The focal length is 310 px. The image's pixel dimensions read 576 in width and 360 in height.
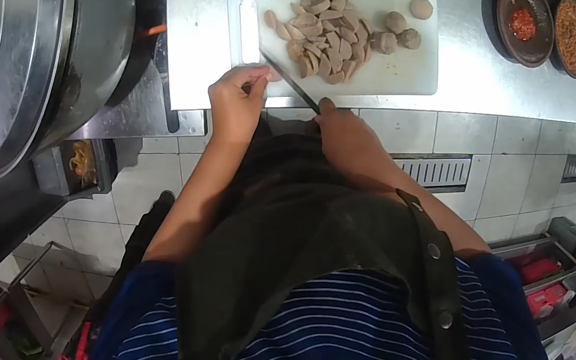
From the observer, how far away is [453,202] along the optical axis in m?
1.56

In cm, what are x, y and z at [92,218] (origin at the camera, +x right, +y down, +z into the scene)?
(-118.5, 25.6, 162.9)

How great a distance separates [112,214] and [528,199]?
2.65 meters

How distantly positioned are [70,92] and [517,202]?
7.491 ft

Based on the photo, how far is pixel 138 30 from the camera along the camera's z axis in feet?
2.03

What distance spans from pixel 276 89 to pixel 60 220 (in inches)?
76.72

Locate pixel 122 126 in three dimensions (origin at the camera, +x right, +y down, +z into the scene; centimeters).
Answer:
(-43.2, -13.7, 72.9)

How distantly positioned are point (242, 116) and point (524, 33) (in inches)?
21.09

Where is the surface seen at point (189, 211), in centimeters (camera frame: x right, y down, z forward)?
(-12.3, 4.0, 37.7)

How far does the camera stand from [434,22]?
412 mm

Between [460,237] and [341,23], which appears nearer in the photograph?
[460,237]

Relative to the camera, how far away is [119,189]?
1.49 meters

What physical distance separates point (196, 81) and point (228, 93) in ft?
0.35

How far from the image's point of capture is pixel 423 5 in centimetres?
38.2

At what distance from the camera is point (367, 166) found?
0.34 m

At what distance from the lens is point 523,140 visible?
145.4 centimetres

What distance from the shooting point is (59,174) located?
858 millimetres

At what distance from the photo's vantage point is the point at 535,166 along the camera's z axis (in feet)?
5.11

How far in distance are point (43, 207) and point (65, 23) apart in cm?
101.4
